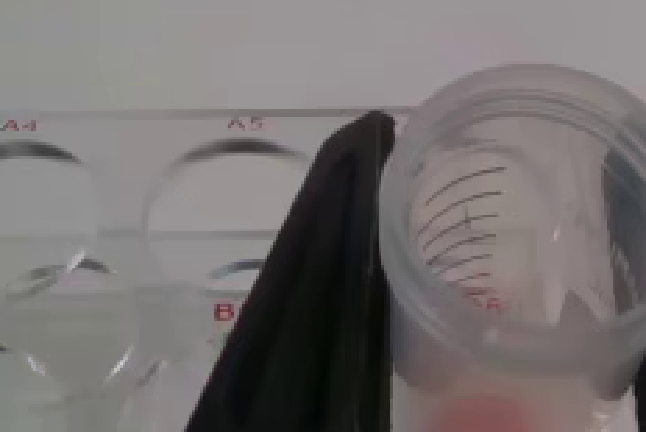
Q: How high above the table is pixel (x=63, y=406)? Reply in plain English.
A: It's 0.07m up.
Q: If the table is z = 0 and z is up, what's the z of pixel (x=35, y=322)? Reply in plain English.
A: It's 0.07m up.
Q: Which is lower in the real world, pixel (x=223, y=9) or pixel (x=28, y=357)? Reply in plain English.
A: It's pixel (x=223, y=9).
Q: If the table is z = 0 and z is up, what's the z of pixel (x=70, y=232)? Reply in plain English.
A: Its height is 0.07m.
